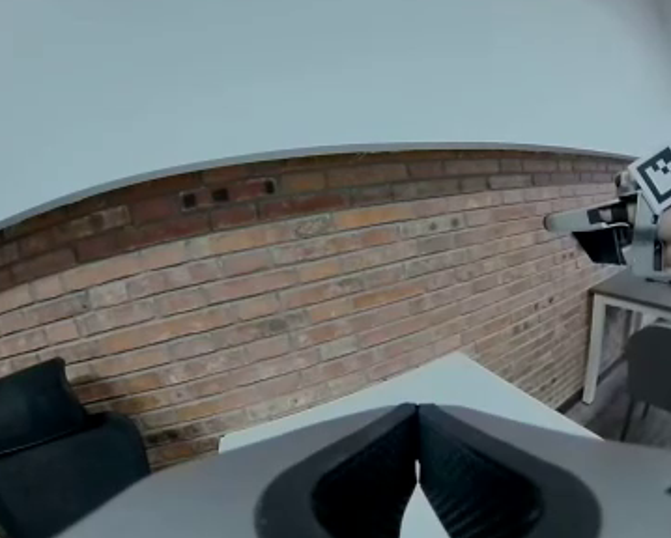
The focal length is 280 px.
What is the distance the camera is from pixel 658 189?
0.17 metres

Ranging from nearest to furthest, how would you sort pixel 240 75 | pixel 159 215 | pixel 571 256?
pixel 240 75
pixel 159 215
pixel 571 256

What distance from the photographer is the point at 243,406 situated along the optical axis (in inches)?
30.36

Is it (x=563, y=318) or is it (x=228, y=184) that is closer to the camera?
(x=228, y=184)

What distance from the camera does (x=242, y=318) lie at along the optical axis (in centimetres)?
74.2

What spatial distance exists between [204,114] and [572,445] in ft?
2.22

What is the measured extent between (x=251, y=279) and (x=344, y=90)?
503mm

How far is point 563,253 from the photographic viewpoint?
0.99 meters

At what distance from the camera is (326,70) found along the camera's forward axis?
1.827 feet

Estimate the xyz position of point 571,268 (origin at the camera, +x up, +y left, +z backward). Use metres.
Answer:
(0.006, -1.083, -1.021)

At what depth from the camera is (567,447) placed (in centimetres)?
5.4

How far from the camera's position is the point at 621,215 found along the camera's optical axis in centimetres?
22.0

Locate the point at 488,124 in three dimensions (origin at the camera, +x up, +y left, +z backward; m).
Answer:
(0.420, -0.415, -0.667)

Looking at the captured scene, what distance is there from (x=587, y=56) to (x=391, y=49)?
1.02 meters

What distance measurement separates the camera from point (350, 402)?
800 mm

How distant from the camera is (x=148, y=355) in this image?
69.8 cm

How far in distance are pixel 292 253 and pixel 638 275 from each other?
71.1cm

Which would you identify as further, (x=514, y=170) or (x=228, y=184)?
(x=514, y=170)

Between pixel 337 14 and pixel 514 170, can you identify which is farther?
pixel 514 170

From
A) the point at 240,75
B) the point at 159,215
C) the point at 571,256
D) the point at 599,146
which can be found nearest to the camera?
the point at 240,75

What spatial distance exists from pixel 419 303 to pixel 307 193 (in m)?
0.47

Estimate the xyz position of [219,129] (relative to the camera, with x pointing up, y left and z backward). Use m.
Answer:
(0.272, 0.239, -0.535)

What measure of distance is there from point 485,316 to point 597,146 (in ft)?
2.91
